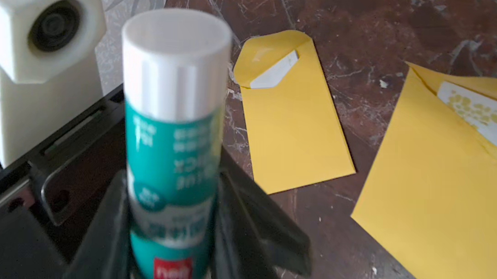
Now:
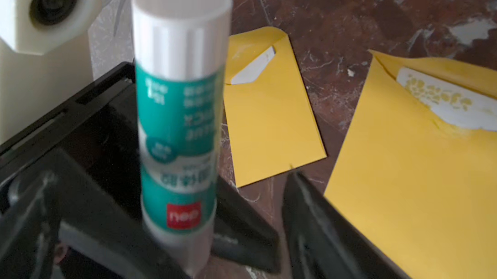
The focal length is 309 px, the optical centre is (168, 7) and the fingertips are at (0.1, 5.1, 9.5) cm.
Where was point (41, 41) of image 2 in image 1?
[42, 69]
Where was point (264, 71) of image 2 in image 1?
[287, 76]
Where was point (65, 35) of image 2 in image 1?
[67, 61]
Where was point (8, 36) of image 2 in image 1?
[7, 67]
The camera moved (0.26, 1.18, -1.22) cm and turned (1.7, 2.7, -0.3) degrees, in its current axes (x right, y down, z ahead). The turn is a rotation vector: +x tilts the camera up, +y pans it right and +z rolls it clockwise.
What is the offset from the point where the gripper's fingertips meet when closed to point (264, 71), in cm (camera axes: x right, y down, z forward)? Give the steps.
In image 1: (287, 76)
Lens distortion: small
With the camera's turn undone = (287, 76) rotated by (-1.7, -2.7, 0.3) degrees = (271, 85)
Shift in y = 85 - 71 = 14 px
Pixels from centre = 85 - 7 = 78 px
Depth = (focal length × move down - pixels from centre × move ahead) / shift = (309 × 1.18 - 78 × (-1.22)) / 14 = (364.62 - (-95.16)) / 14 = 459.78 / 14 = 32.8 cm
Right of the camera ≈ 10.3 cm
Down from the camera ≈ 6.4 cm
Offset = (right, down, depth) - fingertips = (10.3, 6.4, 32.8) - (0.1, 5.1, 9.5) = (10.2, 1.3, 23.3) cm
Would closing now pinch that exact spot? no
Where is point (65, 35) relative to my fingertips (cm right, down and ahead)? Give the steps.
In image 1: (67, 61)
Lens distortion: small
With the camera's turn undone = (67, 61) rotated by (-1.7, -2.7, 0.3) degrees = (50, 71)
Shift in y = 71 - 35 = 36 px
Pixels from centre = 71 - 7 = 64 px
Depth = (focal length × move down - pixels from centre × move ahead) / shift = (309 × 1.18 - 64 × (-1.22)) / 36 = (364.62 - (-78.08)) / 36 = 442.7 / 36 = 12.3 cm
Right of the camera = (x - centre x) × depth / focal length = (65 - 168) × 12.3 / 309 = -4.1 cm
Down from the camera = (y - centre y) × depth / focal length = (35 - 7) × 12.3 / 309 = 1.1 cm
Offset = (right, down, depth) - fingertips = (-4.1, 1.1, 12.3) - (0.1, 5.1, 9.5) = (-4.2, -4.0, 2.8) cm
Would closing now pinch that exact spot? no
